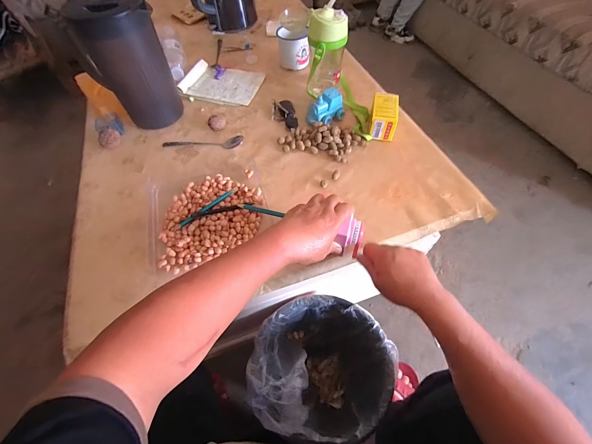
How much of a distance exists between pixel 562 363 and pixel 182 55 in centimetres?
131.2

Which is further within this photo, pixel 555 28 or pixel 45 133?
pixel 45 133

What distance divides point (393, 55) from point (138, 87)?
5.100ft

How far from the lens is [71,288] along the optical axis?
42.0 centimetres

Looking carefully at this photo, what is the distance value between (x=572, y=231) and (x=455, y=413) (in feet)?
3.136

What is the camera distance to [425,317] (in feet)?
1.101

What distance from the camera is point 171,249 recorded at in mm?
443

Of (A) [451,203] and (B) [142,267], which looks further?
(A) [451,203]

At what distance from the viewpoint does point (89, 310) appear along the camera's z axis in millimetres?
408

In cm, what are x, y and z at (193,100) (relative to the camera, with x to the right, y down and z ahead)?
(-25.3, -29.8, 68.2)

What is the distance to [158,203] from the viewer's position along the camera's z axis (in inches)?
19.72

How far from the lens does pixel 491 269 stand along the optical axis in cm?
89.8

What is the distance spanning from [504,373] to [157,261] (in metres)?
0.466

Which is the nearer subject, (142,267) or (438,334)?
(438,334)

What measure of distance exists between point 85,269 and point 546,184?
55.94 inches

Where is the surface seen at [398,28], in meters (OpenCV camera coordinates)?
(0.595, -1.124, 1.611)

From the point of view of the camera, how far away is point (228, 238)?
45.0cm

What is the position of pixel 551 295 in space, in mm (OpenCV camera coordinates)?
(780, 225, 847)

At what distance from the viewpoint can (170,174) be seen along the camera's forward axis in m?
0.543

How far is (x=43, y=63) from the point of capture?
1.349 metres

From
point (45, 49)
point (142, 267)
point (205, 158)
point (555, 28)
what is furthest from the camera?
point (45, 49)

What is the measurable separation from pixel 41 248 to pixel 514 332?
1.595 meters

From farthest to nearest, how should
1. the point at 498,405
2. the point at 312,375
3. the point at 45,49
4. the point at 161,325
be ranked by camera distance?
the point at 45,49 → the point at 312,375 → the point at 498,405 → the point at 161,325
